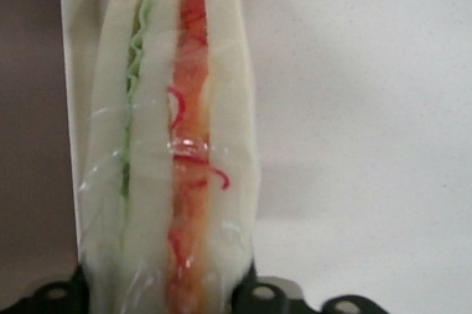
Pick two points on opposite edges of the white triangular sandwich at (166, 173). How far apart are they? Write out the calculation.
Actual span ≈ 4.9 cm
Edges: (81, 173), (260, 173)
Apparent span = 260 - 81 = 179 px
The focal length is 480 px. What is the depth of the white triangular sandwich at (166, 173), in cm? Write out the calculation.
Distance = focal length × actual span / apparent span = 480 × 4.9 / 179 = 13.1 cm
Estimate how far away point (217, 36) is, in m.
0.153
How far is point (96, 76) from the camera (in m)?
0.149
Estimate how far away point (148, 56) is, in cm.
14.8
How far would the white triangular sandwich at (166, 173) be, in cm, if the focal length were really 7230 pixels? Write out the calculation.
Distance = focal length × actual span / apparent span = 7230 × 4.9 / 179 = 197.9 cm
